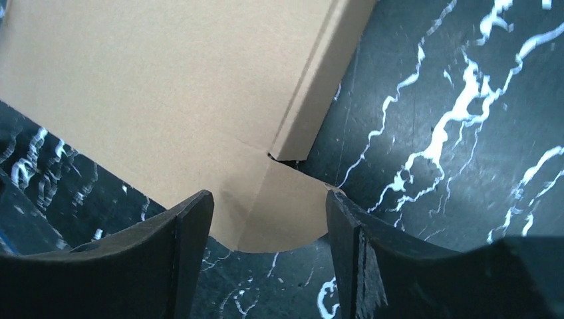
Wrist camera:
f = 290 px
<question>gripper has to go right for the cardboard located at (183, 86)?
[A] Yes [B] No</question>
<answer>[B] No</answer>
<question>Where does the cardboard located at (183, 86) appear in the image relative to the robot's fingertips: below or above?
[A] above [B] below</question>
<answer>[A] above</answer>
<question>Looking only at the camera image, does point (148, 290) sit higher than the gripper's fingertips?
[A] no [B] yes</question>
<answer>[A] no</answer>
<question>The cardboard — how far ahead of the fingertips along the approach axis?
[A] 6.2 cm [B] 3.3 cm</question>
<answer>[A] 6.2 cm</answer>
